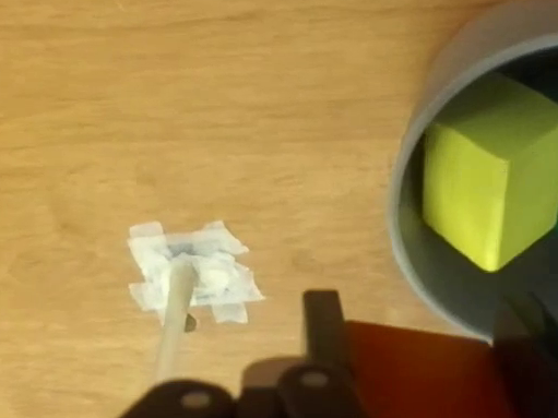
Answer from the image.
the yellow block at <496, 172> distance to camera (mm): 185
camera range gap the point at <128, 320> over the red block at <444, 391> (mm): 151
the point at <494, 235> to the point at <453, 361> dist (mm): 42
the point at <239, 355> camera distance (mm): 305
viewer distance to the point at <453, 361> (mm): 164
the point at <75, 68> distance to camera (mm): 256
